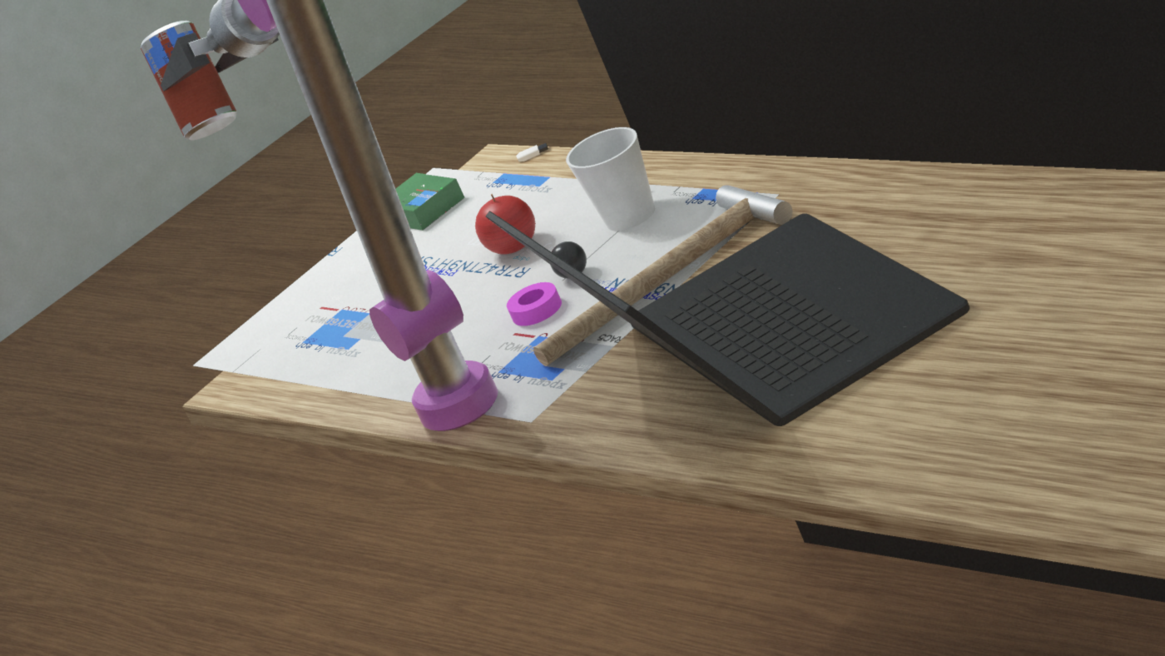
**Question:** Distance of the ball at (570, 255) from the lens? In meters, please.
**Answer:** about 3.25m

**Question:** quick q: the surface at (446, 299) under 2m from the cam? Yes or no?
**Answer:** no

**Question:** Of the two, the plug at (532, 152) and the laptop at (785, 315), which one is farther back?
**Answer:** the plug

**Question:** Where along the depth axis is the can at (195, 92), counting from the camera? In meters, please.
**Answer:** about 3.20m

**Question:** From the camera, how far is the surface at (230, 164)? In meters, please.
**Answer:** about 6.32m

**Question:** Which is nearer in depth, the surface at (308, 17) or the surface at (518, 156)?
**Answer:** the surface at (308, 17)

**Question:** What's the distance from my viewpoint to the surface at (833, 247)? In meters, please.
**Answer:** about 3.08m

